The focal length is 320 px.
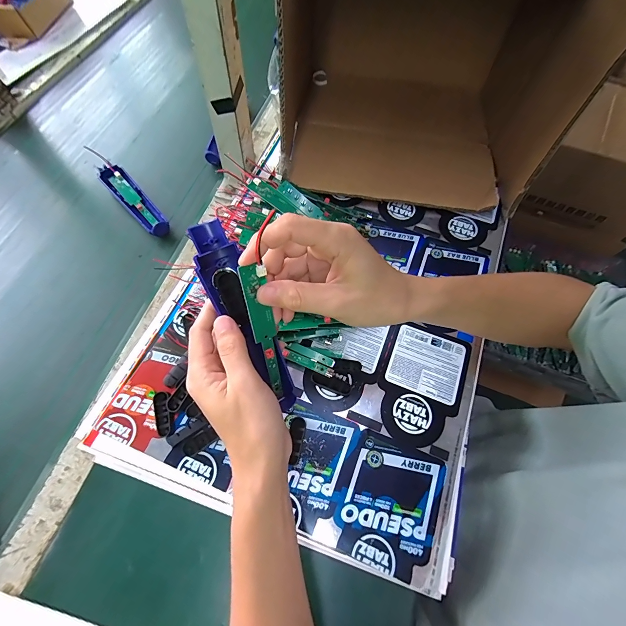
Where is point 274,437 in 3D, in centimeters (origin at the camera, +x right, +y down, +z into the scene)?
(-2.8, 9.2, 23.2)

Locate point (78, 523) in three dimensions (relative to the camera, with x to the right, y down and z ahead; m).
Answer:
(-0.229, 0.206, 0.310)

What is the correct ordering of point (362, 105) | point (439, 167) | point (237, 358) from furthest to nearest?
point (362, 105) → point (439, 167) → point (237, 358)

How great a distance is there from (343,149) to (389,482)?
0.541 metres

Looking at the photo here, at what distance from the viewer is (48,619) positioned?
0.908 feet

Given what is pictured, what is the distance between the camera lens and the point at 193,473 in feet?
1.067

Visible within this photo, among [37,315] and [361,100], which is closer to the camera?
[37,315]

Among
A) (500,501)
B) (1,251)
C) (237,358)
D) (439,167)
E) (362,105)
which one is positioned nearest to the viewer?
(237,358)

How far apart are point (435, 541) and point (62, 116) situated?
0.863m

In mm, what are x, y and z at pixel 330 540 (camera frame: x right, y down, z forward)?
(18, 220, 306)

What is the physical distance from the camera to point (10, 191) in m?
0.499

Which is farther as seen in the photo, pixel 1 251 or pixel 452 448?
pixel 1 251

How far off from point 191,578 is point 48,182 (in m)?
0.593

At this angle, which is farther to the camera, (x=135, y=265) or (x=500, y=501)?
(x=135, y=265)

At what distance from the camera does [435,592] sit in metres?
0.287

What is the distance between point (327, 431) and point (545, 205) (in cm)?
96.2

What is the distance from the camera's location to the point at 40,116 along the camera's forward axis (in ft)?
1.926

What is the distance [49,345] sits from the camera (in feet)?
1.364

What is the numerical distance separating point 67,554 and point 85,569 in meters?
0.023

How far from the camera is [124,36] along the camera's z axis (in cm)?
69.6

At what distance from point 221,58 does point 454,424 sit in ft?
1.601

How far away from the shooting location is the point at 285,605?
9.00 inches

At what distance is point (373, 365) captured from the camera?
381 millimetres
